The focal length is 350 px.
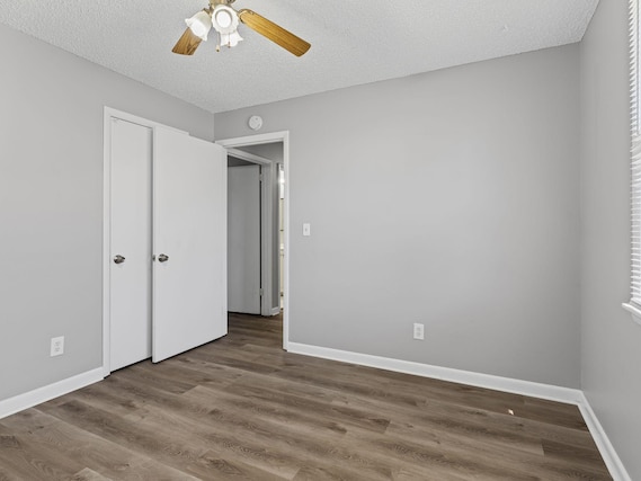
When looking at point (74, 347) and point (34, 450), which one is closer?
point (34, 450)

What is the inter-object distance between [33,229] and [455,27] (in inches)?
122

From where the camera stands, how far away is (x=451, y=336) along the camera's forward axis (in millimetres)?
2790

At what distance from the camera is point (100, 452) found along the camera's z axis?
1889mm

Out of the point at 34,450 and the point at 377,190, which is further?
the point at 377,190

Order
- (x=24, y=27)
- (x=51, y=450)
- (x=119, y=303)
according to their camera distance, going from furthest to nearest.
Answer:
(x=119, y=303), (x=24, y=27), (x=51, y=450)

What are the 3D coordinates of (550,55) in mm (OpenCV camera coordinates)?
(1613, -1296, 2453)

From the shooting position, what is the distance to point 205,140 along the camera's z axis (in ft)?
12.6

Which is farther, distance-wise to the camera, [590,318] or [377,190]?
[377,190]

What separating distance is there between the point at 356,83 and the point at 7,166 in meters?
2.64

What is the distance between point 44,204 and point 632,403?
3540 millimetres

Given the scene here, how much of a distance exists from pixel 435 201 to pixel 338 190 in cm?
87

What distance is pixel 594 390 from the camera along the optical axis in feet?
6.86

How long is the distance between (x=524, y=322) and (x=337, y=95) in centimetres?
245

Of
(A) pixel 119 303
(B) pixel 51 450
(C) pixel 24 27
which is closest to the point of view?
(B) pixel 51 450

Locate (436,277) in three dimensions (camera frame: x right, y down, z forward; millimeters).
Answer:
(939, 300, 2834)

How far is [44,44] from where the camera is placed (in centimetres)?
247

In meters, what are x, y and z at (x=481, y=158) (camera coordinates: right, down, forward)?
(1.23, -0.63, 2.67)

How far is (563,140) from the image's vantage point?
2.42 metres

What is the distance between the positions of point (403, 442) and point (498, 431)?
59 cm

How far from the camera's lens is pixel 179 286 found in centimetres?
337

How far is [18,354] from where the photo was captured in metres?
2.33

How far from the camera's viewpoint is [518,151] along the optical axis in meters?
2.55
